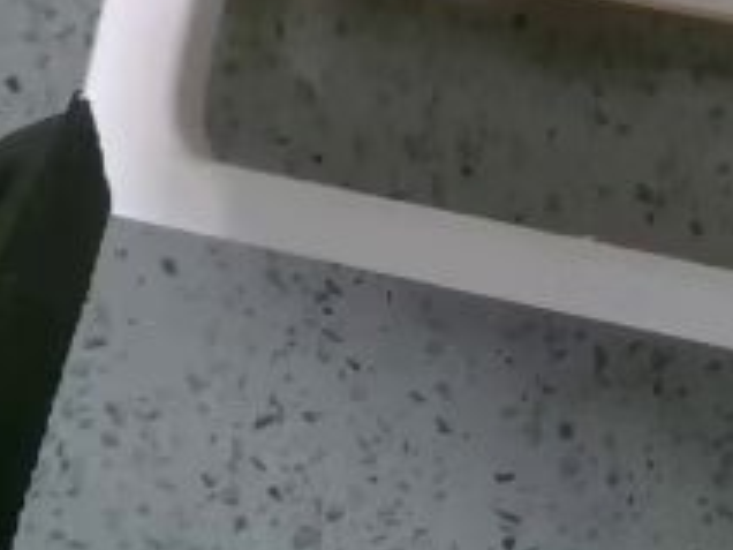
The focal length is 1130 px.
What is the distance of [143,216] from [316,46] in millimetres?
57

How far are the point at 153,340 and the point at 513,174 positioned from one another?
7.5 cm

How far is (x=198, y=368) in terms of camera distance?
0.711 ft

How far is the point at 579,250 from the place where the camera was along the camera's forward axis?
0.545 ft

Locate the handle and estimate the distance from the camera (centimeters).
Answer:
(537, 250), 16.7 centimeters

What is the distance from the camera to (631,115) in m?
0.204

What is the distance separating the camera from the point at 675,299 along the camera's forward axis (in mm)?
163

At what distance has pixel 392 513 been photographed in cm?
21.1

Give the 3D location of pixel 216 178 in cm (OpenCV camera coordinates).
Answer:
(-2.3, -1.5, 17.4)

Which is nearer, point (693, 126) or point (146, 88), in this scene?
point (146, 88)

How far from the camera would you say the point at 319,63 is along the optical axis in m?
0.213

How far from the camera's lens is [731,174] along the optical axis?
0.202m

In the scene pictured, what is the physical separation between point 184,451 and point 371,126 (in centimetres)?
7.1

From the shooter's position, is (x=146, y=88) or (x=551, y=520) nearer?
(x=146, y=88)

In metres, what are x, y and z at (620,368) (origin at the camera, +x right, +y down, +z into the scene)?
(0.047, 0.017, 0.205)

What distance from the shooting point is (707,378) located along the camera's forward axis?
203mm

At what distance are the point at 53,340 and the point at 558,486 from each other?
120 mm
